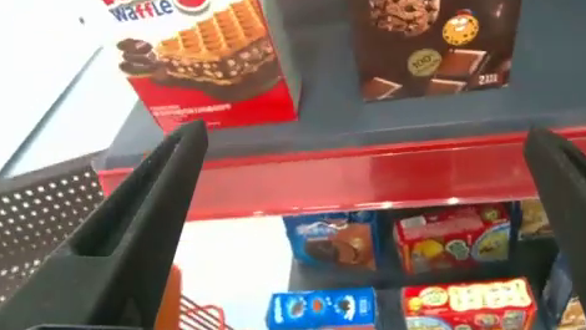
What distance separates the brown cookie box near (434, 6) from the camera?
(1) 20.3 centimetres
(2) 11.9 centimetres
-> (1) 20.3 centimetres
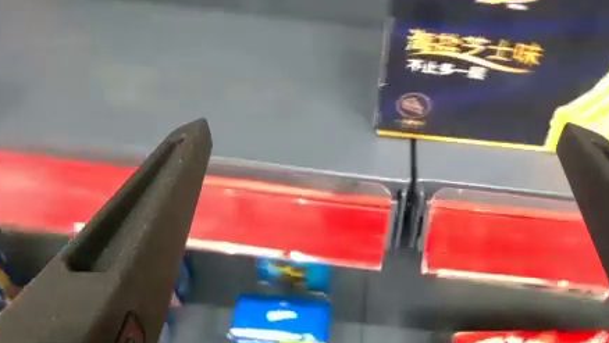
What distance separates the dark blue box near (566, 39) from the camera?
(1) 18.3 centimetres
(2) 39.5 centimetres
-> (1) 18.3 centimetres
